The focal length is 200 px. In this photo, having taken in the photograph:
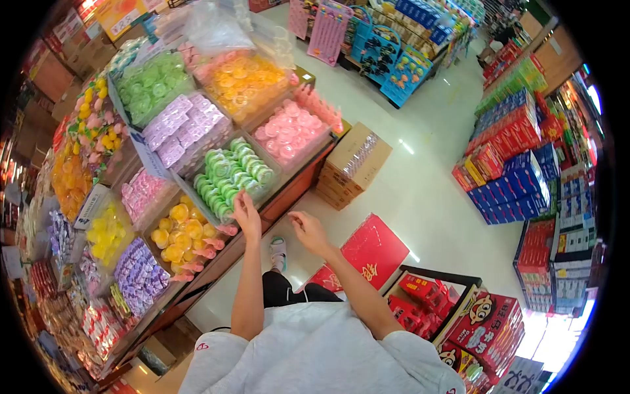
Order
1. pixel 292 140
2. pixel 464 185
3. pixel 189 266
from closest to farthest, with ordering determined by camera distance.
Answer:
pixel 189 266
pixel 292 140
pixel 464 185

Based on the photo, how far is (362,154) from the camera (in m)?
0.95

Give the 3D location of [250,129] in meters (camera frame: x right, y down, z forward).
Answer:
(-0.211, -0.265, 0.771)

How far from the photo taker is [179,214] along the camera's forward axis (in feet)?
2.09

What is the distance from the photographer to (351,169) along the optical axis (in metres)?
0.94

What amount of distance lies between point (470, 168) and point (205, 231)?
211.5 centimetres

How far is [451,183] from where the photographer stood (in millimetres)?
1583

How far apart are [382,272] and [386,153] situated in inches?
36.83

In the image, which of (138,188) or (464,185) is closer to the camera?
(138,188)

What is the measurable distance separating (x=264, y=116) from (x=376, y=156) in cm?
57.6

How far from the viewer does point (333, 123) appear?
780 millimetres

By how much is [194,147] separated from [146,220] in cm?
34.7

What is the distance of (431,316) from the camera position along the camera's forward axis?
117.6 cm

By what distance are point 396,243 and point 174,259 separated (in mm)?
1479

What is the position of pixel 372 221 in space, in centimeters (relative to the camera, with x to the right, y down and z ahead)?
(52.8, 20.3, 146.9)

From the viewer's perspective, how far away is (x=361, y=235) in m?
1.43

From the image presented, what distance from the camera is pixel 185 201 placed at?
0.69 m

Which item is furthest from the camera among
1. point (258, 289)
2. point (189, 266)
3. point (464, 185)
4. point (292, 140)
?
point (464, 185)

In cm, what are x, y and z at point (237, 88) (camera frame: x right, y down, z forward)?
(-26.0, -42.3, 69.2)

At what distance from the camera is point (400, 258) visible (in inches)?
56.82

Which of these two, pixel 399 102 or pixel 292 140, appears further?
pixel 399 102

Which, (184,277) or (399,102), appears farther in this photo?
(399,102)

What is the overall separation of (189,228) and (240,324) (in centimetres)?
41.1
